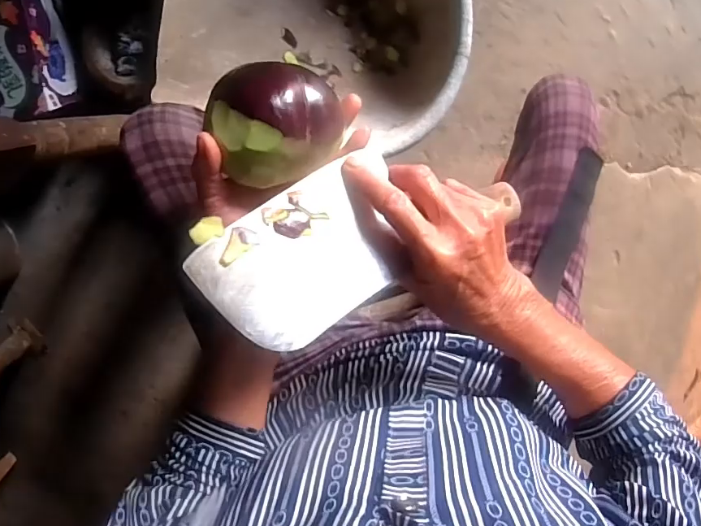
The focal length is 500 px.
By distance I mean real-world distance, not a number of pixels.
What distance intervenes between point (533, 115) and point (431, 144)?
34.6 centimetres

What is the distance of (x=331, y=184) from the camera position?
30.4 centimetres

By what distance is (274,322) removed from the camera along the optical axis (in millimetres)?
269

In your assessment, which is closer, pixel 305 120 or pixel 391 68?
pixel 305 120

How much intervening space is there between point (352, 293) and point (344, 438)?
10.0 cm

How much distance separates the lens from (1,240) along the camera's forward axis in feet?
2.662

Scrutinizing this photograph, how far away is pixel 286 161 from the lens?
310 mm

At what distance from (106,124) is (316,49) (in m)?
0.358

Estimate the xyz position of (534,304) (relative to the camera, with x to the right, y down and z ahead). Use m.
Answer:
(0.130, 0.029, 0.331)

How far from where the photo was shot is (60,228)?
2.779 ft

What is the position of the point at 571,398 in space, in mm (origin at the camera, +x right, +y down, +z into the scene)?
(169, 100, 339)

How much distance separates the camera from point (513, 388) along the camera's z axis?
0.394 metres

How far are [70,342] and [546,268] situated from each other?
0.920m

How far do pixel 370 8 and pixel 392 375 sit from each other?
0.618m

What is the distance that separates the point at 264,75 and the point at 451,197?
0.464ft

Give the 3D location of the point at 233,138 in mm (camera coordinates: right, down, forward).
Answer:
(-71, -77, 294)

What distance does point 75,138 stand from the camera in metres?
0.482

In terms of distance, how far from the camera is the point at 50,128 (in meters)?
0.445

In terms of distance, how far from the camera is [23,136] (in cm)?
38.0
